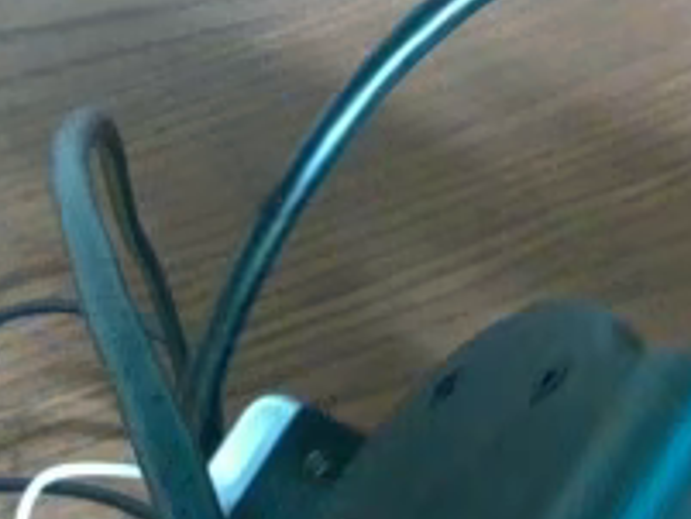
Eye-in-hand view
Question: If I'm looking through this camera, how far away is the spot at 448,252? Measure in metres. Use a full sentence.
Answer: Measured from the camera, the spot at 448,252 is 0.389 metres away.

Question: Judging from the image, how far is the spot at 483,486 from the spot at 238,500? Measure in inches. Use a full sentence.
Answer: Measured in 3D, the distance from the spot at 483,486 to the spot at 238,500 is 4.1 inches.

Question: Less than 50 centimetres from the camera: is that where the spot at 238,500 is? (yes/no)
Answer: yes

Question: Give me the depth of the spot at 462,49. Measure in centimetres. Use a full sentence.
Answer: The spot at 462,49 sits 41.5 centimetres from the camera.

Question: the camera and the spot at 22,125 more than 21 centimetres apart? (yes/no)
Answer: yes

